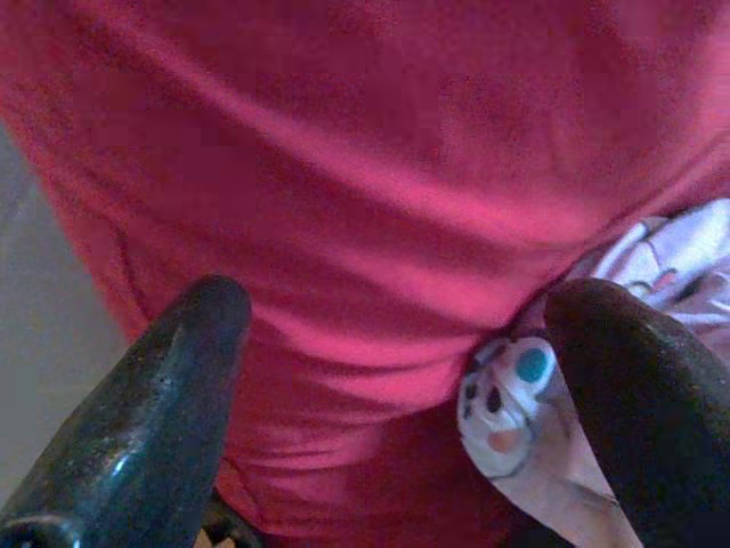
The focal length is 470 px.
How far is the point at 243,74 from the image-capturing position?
99 millimetres

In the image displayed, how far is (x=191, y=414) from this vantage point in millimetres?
68

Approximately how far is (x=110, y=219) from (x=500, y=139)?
0.395ft

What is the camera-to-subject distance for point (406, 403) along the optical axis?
313mm

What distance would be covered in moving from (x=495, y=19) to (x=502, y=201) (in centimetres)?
6.9

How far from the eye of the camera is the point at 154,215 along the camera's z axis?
0.439ft

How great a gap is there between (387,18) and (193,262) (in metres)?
0.094

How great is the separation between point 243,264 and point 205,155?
0.042m

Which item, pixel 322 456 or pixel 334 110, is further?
pixel 322 456

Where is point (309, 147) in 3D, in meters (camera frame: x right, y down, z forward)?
(-0.014, -0.032, 0.116)

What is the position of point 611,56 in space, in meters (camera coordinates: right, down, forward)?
(0.066, -0.058, 0.118)

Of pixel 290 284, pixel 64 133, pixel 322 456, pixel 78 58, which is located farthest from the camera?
pixel 322 456

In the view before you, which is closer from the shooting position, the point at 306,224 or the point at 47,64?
the point at 47,64

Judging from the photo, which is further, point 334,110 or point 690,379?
point 334,110

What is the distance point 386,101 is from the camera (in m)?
0.110

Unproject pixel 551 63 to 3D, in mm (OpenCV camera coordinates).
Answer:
(49, -55, 116)

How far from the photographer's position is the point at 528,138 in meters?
0.136

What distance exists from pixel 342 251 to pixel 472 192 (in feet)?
0.153

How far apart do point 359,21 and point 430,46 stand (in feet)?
0.059

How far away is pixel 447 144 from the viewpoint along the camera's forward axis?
0.127m

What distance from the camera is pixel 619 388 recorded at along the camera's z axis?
75 mm

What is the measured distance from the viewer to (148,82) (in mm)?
99

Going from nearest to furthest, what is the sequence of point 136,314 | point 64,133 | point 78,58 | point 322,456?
point 78,58 < point 64,133 < point 136,314 < point 322,456
